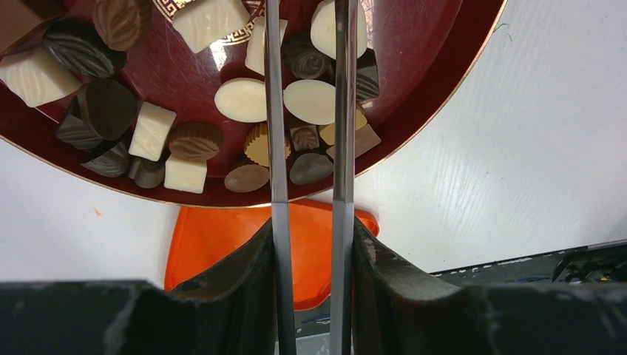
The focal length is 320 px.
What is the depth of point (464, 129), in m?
0.26
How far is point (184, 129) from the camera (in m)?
0.21
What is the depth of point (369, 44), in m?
0.20
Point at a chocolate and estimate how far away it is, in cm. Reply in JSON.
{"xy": [75, 44], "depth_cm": 16.1}
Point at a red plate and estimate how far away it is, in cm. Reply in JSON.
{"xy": [429, 33], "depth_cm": 19.6}
